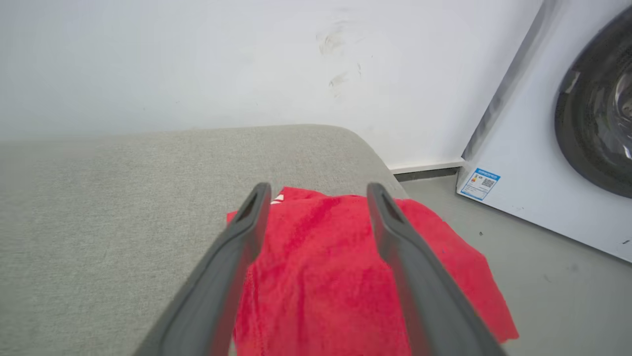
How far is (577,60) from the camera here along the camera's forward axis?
515 mm

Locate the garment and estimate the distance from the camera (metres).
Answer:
(320, 267), 0.194 metres

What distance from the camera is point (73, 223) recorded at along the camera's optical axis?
8.80 inches

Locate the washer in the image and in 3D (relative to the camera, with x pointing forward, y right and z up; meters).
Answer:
[523, 148], at (0.659, 0.590, 0.072)

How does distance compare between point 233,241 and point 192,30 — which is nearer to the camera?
point 233,241

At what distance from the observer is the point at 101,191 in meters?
0.260

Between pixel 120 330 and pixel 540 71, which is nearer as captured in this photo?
pixel 120 330

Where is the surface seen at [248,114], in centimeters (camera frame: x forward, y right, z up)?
(57.9, -15.9, 14.4)

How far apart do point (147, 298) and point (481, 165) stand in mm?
858

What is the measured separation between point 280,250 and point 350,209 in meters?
0.083

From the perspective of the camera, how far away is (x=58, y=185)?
0.262 m

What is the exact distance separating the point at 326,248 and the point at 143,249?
164 mm

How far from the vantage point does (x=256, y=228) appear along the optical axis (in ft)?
0.276

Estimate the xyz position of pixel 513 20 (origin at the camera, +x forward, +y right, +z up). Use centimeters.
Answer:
(58.7, 50.8, 39.2)

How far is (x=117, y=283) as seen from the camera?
0.187m

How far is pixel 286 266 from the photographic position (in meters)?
0.192

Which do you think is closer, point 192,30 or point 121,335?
point 121,335

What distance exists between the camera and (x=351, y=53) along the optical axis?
548 mm

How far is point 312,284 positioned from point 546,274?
2.708 feet
